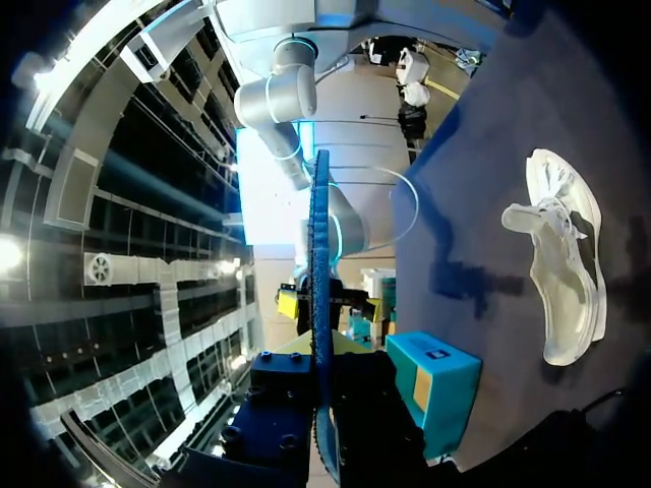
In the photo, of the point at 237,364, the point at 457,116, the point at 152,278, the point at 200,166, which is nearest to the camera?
the point at 457,116

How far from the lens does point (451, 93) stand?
1269mm

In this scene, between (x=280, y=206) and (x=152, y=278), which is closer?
(x=280, y=206)

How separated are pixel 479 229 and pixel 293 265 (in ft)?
6.82

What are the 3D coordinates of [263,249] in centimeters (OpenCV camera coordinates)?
(-66.1, 0.2, 234.3)

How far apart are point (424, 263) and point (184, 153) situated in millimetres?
5271

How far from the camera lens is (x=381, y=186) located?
86.84 inches

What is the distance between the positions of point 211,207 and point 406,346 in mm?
5537

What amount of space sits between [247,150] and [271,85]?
1378 millimetres

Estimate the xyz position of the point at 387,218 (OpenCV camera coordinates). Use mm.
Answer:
(691, -340, 2244)

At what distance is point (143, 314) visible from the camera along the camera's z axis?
9.292ft

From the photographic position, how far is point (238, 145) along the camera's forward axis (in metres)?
1.50

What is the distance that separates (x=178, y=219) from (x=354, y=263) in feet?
12.67

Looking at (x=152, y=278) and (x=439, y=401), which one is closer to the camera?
(x=439, y=401)

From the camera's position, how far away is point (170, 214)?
3625 millimetres

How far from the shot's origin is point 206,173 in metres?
4.71

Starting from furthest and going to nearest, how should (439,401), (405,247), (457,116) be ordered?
(405,247) > (457,116) > (439,401)

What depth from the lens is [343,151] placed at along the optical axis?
2.22 metres

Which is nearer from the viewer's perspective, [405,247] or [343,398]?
[343,398]

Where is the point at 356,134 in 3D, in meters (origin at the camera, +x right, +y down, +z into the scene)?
(0.381, -1.313, 2.193)

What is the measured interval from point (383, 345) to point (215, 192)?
5.33 meters

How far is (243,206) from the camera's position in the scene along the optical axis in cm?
173.1

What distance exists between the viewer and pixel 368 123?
85.65 inches
